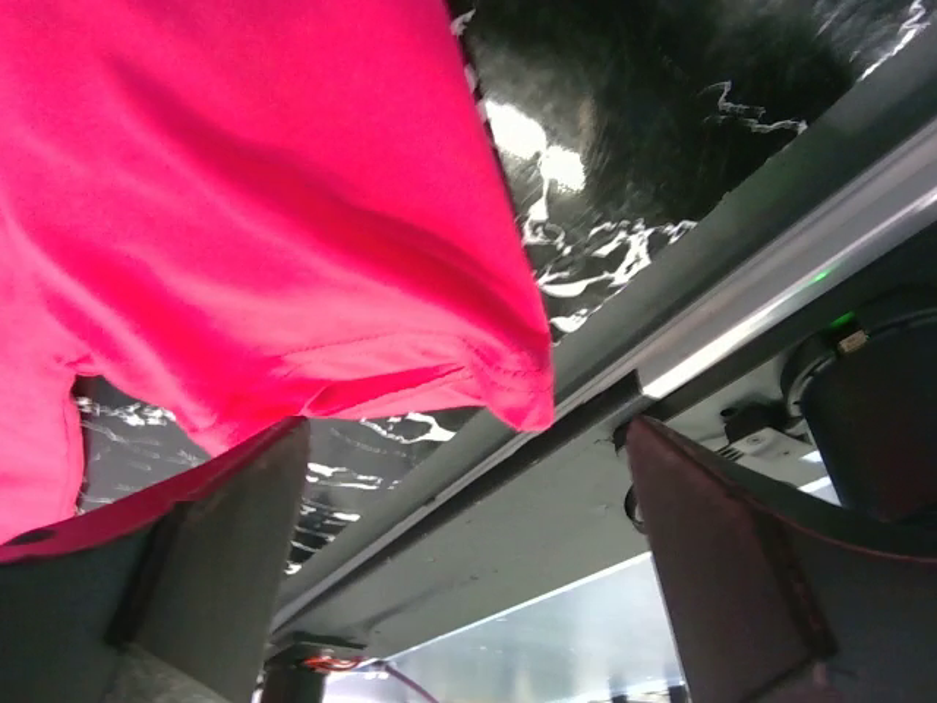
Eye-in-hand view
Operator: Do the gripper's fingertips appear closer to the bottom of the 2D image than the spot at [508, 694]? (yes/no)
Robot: No
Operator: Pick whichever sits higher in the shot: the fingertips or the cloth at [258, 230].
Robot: The cloth at [258, 230]
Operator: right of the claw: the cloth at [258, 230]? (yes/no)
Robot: No
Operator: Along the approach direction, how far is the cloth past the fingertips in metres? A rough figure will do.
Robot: 0.04 metres
